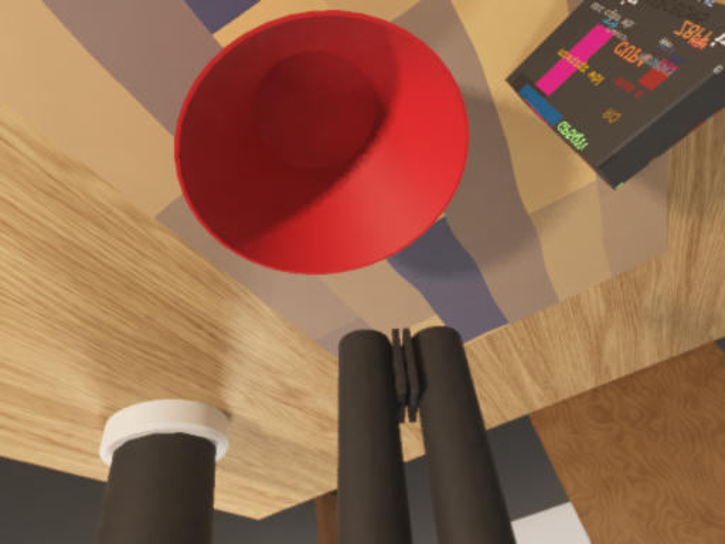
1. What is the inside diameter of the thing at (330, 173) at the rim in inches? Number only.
3.7
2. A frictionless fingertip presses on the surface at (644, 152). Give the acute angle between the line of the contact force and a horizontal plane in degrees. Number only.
90
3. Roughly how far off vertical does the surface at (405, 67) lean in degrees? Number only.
28
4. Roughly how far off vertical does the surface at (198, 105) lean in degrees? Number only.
27
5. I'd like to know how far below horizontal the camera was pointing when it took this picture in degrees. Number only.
43
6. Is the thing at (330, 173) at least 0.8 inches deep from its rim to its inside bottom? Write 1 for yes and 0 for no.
1
